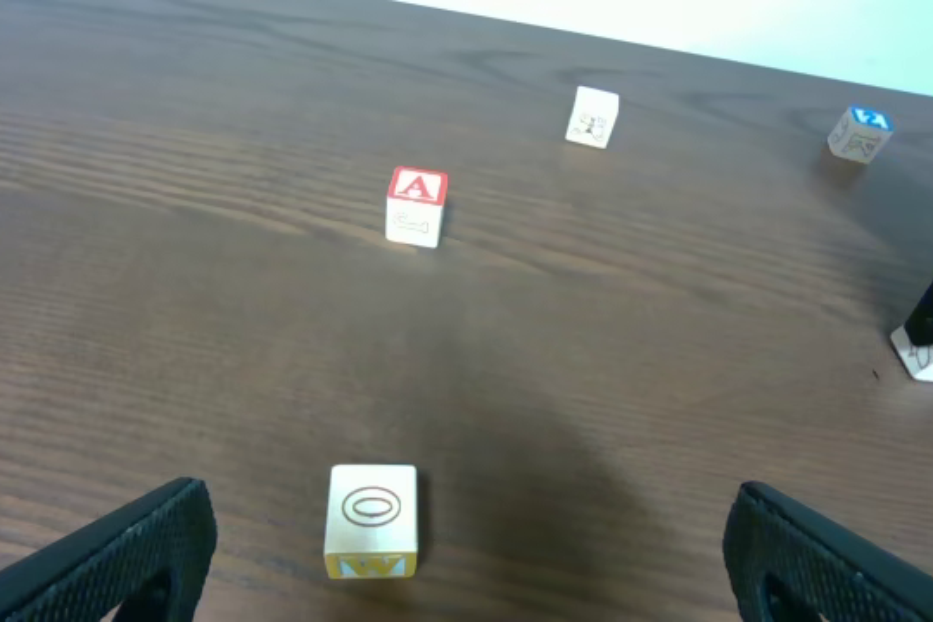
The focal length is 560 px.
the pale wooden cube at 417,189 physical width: 3 cm
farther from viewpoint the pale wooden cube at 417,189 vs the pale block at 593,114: the pale block
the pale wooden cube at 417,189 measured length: 4 cm
